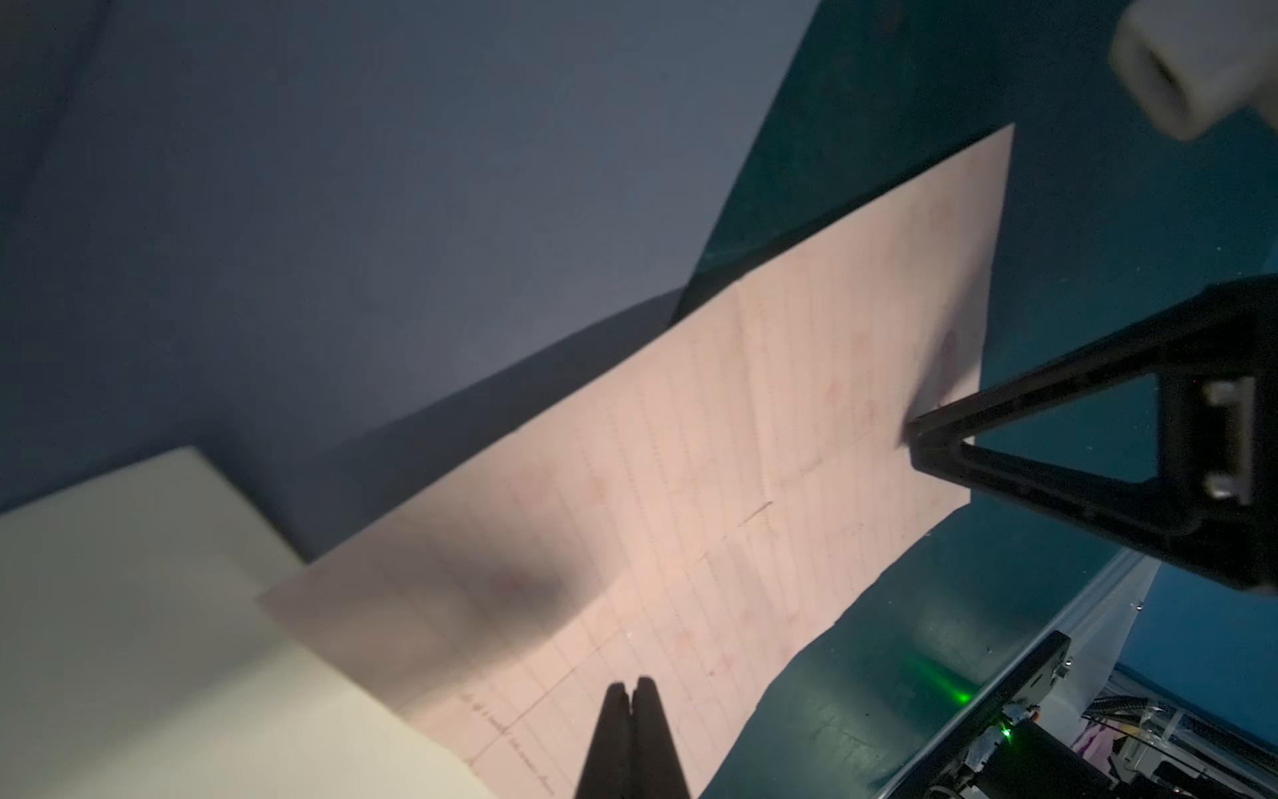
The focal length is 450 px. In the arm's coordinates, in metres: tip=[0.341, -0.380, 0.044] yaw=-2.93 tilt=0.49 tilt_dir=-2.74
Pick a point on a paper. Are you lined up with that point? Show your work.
Paper: pixel (671, 528)
Spot straight below the gripper: (586, 607)
Offset right in the picture ≈ 0.024 m
Offset up in the picture ≈ 0.016 m
Picture right, in the arm's axes = (cos(yaw), sin(yaw)) = (cos(-2.93), sin(-2.93)) = (-0.978, -0.210)
Picture up, in the arm's axes = (-sin(yaw), cos(yaw)) = (0.210, -0.978)
Move = offset right × picture right + offset up × picture up = 0.024 × (-0.978, -0.210) + 0.016 × (0.210, -0.978) = (-0.020, -0.021) m
Goal = tip + move = (0.341, -0.380) + (-0.020, -0.021) = (0.321, -0.401) m
Distance to move = √((-0.020)² + (-0.021)²) = 0.029 m
Lined up (within 0.02 m)? 0.029 ≥ 0.02, so no
